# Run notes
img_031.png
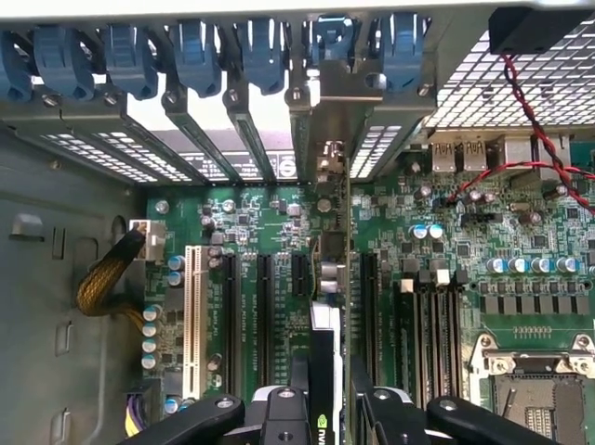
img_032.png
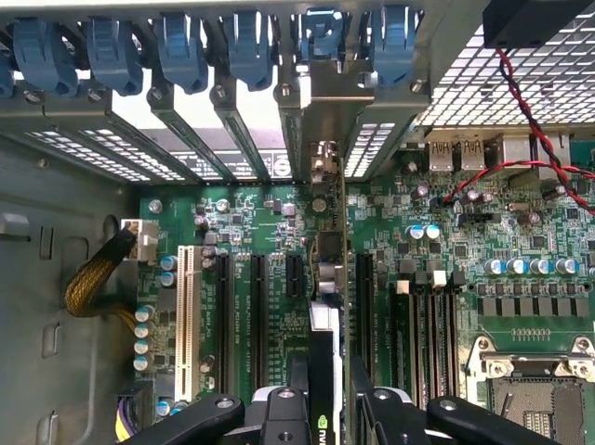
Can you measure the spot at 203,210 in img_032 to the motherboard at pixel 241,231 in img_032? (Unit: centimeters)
2.7
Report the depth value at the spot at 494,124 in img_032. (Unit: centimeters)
18.6
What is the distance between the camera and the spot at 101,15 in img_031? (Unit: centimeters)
7.9
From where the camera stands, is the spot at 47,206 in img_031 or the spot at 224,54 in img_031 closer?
spot at 224,54 in img_031
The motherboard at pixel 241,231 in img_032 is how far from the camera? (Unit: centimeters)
22.2
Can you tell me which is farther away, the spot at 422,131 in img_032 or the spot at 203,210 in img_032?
spot at 203,210 in img_032
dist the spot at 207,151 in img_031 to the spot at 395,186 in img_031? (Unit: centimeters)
11.9
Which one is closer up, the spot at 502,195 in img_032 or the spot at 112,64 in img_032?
spot at 112,64 in img_032
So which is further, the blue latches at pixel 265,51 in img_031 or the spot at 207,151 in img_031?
spot at 207,151 in img_031
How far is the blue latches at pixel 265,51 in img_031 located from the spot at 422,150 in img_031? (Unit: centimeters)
12.7
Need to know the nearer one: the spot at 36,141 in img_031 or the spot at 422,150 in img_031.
spot at 36,141 in img_031
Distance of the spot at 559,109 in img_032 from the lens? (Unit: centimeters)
16.6
